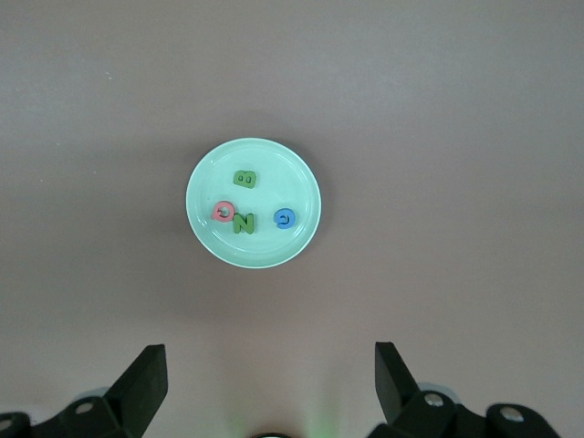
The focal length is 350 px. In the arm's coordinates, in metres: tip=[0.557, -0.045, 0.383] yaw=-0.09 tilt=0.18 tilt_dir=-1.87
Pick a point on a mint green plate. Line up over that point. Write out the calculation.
Mint green plate: pixel (285, 182)
Spot straight below the gripper: (293, 187)
Offset right in the image ≈ -0.013 m
Offset up in the image ≈ 0.008 m
Image right, in the arm's axes = (cos(yaw), sin(yaw)) = (cos(-0.09), sin(-0.09)) = (0.996, -0.090)
Image up, in the arm's axes = (-sin(yaw), cos(yaw)) = (0.090, 0.996)
Move = offset right · image right + offset up · image up = -0.013 · (0.996, -0.090) + 0.008 · (0.090, 0.996) = (-0.012, 0.009) m
New position = tip + move = (0.557, -0.045) + (-0.012, 0.009) = (0.545, -0.036) m
Distance to move = √((-0.012)² + 0.009²) = 0.015 m
Already lined up (within 0.02 m)? 0.015 < 0.02, so yes
